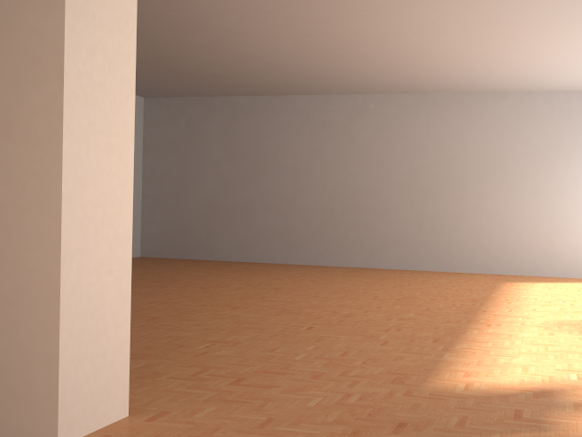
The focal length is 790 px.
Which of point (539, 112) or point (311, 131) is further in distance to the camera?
point (311, 131)

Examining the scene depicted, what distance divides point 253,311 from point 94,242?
5409 millimetres

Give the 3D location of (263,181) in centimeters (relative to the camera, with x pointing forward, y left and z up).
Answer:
(1897, 65, 88)

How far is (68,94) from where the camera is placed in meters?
3.73

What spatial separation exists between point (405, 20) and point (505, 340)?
567 centimetres

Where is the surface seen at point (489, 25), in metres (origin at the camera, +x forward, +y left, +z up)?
(11.54, -2.89, 2.81)

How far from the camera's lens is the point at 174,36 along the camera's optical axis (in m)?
13.0

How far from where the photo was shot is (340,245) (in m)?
18.4

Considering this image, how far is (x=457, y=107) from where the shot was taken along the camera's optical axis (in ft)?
57.6

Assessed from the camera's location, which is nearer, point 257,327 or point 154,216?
point 257,327

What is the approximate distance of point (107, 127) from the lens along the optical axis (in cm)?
406

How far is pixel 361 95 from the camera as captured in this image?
18242mm

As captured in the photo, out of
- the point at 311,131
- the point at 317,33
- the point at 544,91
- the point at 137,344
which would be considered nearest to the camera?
the point at 137,344

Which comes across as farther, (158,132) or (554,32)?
(158,132)

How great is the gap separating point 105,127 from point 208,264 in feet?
45.6

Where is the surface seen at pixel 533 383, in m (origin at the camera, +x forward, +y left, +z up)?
(5.50, -1.72, -1.17)

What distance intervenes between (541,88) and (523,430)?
13634 mm

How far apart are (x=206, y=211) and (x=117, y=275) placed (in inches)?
603

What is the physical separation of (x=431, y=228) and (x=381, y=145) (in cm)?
223

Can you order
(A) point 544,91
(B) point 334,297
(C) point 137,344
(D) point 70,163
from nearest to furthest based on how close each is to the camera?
(D) point 70,163
(C) point 137,344
(B) point 334,297
(A) point 544,91

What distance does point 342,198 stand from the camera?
18.4 meters

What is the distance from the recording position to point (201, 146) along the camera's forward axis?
63.9 ft

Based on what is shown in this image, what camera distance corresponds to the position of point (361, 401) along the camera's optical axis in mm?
4819
